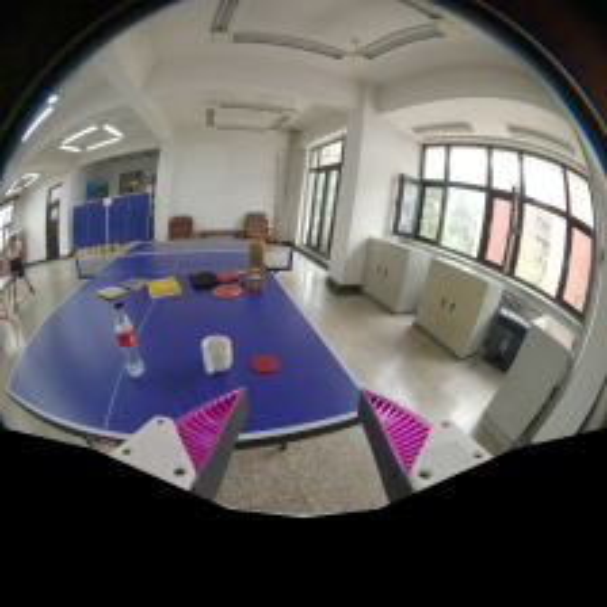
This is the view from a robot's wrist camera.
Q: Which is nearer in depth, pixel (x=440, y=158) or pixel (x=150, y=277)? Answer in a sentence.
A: Comparing pixel (x=440, y=158) with pixel (x=150, y=277), the nearer to the camera is pixel (x=150, y=277).
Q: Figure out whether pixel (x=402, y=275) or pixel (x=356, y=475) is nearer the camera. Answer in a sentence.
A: Between pixel (x=356, y=475) and pixel (x=402, y=275), the one that comes first in depth is pixel (x=356, y=475).
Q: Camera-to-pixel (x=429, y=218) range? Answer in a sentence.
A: Looking through the camera, pixel (x=429, y=218) is about 3.71 m away.
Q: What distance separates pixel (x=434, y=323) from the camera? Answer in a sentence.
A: The distance from the camera to pixel (x=434, y=323) is 2.58 m.
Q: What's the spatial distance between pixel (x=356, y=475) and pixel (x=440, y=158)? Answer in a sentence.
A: The distance separating pixel (x=356, y=475) and pixel (x=440, y=158) is roughly 4.67 m.
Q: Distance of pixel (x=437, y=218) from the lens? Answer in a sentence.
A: The depth at pixel (x=437, y=218) is 3.54 m.
